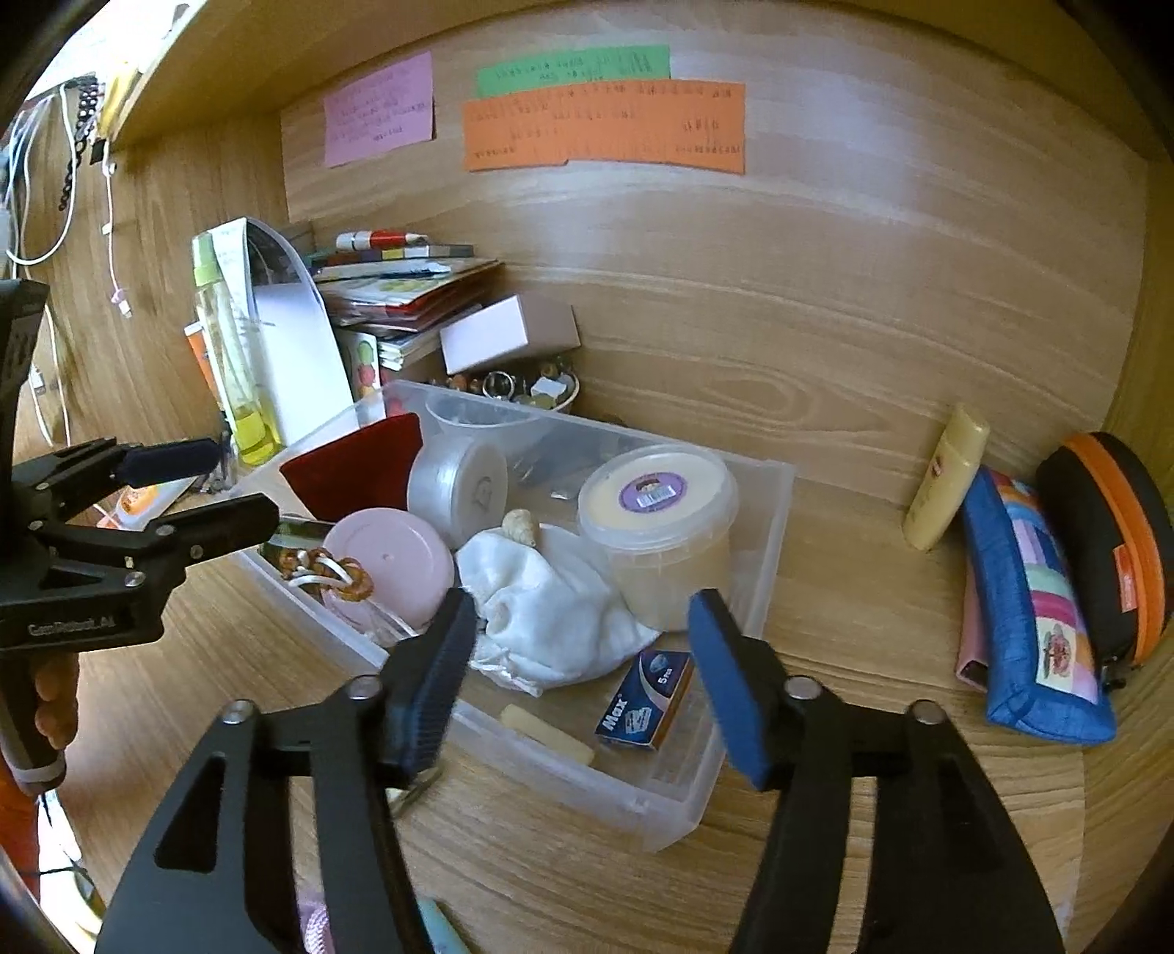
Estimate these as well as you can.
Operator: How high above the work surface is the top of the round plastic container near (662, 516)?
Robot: 8.2 centimeters
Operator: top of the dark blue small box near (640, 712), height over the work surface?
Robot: 2.3 centimeters
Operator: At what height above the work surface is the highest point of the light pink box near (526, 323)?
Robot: 11.6 centimeters
